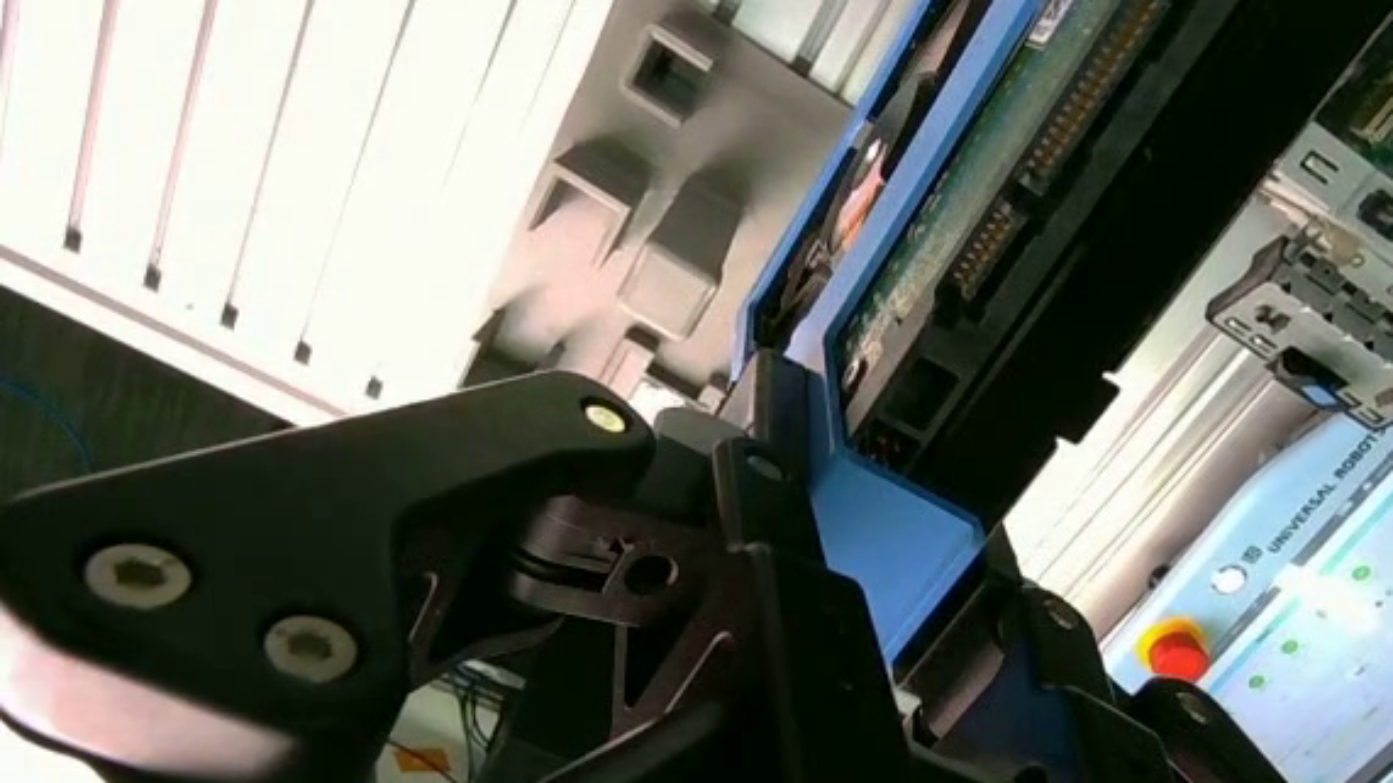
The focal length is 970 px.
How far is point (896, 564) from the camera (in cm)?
13.4
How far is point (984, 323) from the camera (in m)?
0.126
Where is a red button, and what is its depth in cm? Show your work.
Position in the image: (1179, 657)
Edge pixels: (1147, 657), (1208, 657)
Apparent span = 1208 - 1147 = 61 px
True span ~ 3.1 cm
Depth = focal length * true span / apparent span = 970 * 3.1 / 61 = 49.3 cm
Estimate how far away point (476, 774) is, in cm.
158.4
